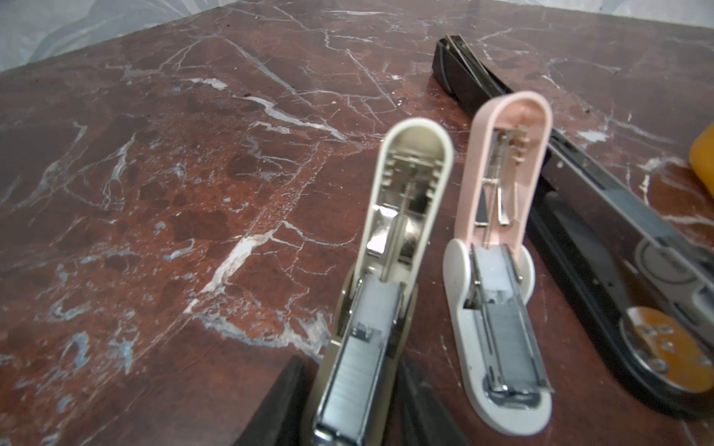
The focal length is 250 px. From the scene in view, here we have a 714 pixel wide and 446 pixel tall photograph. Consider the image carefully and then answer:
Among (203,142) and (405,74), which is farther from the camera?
(405,74)

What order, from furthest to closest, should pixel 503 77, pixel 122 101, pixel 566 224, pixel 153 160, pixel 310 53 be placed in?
1. pixel 310 53
2. pixel 503 77
3. pixel 122 101
4. pixel 153 160
5. pixel 566 224

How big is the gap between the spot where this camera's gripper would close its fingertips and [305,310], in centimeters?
3.1

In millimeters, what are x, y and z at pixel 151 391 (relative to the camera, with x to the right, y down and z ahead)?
(-76, 60, 97)

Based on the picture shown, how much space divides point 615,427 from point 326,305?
11.4 centimetres

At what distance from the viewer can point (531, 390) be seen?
8.2cm

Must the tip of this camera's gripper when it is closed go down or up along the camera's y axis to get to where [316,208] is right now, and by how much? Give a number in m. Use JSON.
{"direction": "up", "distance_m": 0.059}

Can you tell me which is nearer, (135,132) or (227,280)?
(227,280)

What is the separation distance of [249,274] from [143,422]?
62 millimetres

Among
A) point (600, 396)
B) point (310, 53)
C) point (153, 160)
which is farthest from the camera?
point (310, 53)

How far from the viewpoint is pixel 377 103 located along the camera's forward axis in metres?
0.23

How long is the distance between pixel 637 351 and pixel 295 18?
0.49 m

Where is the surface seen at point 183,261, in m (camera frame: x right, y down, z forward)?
(-0.086, 0.018, 0.131)

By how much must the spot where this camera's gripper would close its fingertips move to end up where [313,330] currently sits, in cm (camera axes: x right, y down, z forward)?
(-1.4, -0.7, 1.6)

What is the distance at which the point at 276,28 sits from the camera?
35.6 cm

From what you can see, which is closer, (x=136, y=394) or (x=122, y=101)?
(x=136, y=394)

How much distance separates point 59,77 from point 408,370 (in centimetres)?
41.9

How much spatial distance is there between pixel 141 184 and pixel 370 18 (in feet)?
1.28

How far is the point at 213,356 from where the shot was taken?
0.10m

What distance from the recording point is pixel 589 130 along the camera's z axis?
0.20m

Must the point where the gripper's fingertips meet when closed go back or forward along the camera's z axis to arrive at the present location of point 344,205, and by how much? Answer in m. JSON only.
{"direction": "forward", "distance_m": 0.059}

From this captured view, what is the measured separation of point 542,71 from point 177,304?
14.69 inches

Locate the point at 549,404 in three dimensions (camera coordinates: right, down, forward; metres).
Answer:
(0.069, 0.058, 0.086)

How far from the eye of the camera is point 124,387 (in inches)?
3.85

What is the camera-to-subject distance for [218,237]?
0.459ft

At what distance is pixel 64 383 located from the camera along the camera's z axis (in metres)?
0.10

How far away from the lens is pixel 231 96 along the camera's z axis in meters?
0.24
